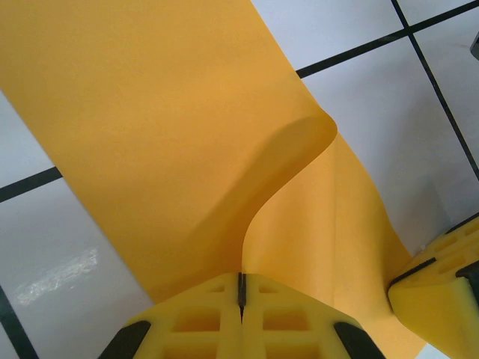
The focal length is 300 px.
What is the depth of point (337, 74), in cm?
13.2
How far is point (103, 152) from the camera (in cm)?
9.7
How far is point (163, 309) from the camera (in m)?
0.07
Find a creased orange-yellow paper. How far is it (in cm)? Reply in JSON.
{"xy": [168, 108], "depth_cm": 10.6}
